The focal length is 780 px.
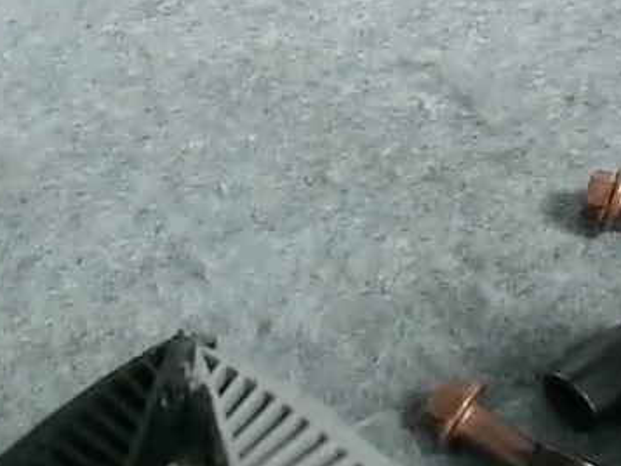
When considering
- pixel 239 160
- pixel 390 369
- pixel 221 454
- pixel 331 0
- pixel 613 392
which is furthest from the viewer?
pixel 331 0

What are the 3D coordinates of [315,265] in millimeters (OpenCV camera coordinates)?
(2, 10, 253)

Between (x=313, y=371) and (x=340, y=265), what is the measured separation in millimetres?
41

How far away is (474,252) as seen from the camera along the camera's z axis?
0.818 feet

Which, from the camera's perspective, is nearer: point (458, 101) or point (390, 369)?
point (390, 369)

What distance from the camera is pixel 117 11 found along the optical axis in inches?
14.91

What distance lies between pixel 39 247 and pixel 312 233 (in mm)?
98

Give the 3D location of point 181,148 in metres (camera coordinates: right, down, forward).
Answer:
(-0.050, -0.033, 0.301)

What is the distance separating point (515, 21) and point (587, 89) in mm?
51

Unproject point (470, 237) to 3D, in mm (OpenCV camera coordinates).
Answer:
(50, 1, 254)

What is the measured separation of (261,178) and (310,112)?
0.129 feet

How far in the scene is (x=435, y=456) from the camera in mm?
205

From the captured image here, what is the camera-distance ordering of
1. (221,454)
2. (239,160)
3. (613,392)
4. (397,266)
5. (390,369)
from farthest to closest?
(239,160), (397,266), (390,369), (613,392), (221,454)

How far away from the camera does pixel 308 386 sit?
22.1 centimetres

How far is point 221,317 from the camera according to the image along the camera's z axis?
0.242 meters

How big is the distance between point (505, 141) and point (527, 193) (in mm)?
27

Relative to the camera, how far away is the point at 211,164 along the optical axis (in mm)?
293

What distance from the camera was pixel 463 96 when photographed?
302 mm

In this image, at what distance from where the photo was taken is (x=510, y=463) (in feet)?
0.634

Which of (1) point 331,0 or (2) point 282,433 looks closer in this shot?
(2) point 282,433

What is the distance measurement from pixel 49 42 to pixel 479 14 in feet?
0.643

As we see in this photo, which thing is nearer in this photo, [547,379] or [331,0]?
[547,379]

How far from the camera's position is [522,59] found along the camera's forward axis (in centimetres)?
31.3
